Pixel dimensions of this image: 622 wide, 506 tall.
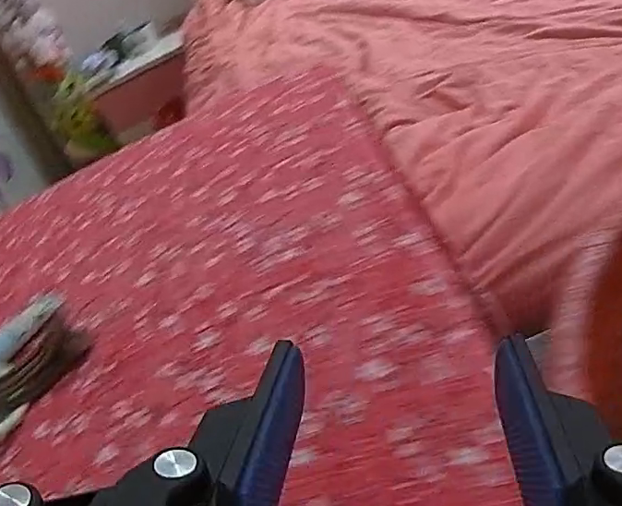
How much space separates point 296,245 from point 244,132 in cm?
17.2

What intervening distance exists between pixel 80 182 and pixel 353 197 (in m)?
0.312

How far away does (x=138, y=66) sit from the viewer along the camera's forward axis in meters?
1.854

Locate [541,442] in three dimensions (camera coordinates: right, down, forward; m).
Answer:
(0.033, 0.029, 0.076)

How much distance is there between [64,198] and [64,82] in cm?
175.7

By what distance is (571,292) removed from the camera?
8.81 inches

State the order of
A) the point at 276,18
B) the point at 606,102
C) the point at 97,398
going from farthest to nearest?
the point at 276,18
the point at 606,102
the point at 97,398

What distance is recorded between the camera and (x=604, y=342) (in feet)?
0.794

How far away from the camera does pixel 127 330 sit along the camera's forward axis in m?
0.312

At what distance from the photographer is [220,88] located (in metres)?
1.289

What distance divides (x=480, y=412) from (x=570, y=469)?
5.05 inches

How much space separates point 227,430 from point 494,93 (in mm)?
829

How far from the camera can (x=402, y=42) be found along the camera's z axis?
1.122 meters

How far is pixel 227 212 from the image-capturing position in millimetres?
363

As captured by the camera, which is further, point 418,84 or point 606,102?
point 418,84

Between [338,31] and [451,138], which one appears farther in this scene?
[338,31]

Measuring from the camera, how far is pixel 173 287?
324 mm

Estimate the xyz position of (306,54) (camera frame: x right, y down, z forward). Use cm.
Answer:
(-1.8, -44.8, 124.2)

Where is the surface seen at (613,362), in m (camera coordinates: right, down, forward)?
(0.151, 0.058, 0.257)

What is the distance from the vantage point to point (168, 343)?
28.9cm

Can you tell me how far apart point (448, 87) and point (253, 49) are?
2.283 feet

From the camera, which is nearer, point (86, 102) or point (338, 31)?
point (338, 31)

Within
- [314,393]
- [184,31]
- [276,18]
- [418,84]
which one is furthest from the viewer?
[184,31]
